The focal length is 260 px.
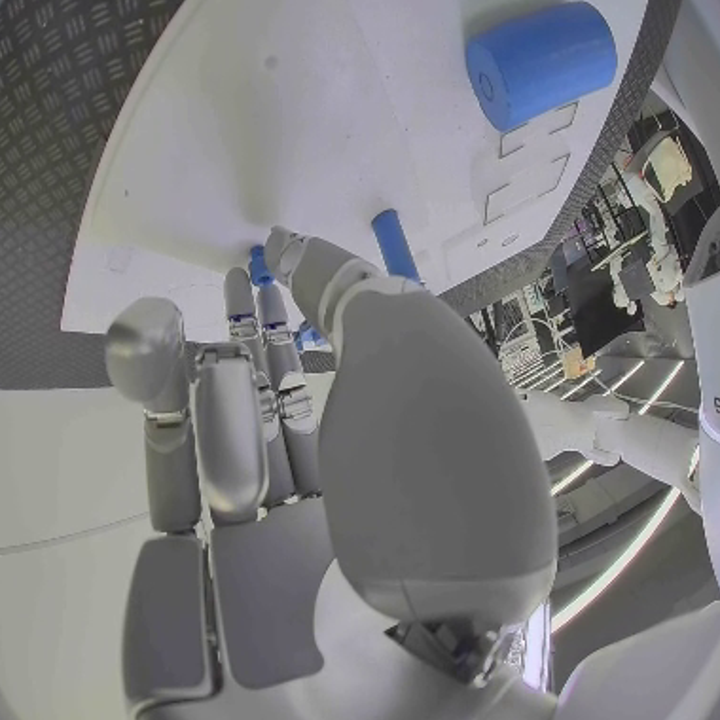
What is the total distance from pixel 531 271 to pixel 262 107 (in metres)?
0.612

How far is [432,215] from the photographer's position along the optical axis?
0.174 metres

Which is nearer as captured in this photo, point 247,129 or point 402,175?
point 247,129

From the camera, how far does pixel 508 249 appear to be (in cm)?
28.9

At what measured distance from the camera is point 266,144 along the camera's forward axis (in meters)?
0.078

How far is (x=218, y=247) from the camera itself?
0.377 ft

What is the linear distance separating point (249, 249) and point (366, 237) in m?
0.074

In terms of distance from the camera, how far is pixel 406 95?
8.6 cm

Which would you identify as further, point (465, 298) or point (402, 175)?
point (465, 298)

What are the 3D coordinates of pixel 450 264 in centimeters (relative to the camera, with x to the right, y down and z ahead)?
(10.1, -8.4, 26.6)

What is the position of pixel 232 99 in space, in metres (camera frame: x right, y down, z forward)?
(-0.040, -0.067, 0.058)

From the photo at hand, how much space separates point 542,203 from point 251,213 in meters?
0.277

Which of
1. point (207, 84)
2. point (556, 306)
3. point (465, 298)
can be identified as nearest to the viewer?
point (207, 84)

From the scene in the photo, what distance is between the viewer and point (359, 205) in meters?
0.129

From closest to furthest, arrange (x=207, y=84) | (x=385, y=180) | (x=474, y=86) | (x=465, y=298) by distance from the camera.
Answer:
(x=207, y=84) < (x=474, y=86) < (x=385, y=180) < (x=465, y=298)

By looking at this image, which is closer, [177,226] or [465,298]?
[177,226]

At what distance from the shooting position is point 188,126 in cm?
5.7

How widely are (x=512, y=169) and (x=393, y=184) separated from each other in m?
0.082

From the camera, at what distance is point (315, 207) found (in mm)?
118

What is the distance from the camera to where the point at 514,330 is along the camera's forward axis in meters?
2.386

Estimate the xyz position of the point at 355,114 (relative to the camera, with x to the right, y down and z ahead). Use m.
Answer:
(-0.001, -0.077, 0.081)

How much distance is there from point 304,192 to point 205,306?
11.9cm

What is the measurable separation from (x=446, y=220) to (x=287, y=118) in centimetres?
14.9
